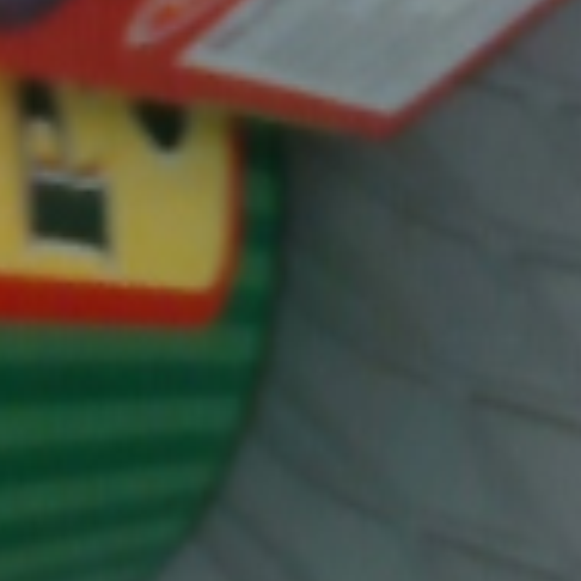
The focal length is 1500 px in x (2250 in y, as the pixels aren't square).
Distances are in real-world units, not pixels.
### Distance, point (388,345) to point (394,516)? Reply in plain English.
The Euclidean distance from point (388,345) to point (394,516) measures 0.011 m.

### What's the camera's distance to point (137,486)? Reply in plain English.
Point (137,486) is at a depth of 0.135 m.

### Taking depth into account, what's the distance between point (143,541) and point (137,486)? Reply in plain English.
The estimated distance from point (137,486) to point (143,541) is 0.009 m.

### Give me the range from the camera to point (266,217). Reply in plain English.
Point (266,217) sits 0.142 m from the camera.

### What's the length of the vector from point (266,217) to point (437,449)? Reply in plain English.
Measured point to point, point (266,217) and point (437,449) are 0.022 m apart.

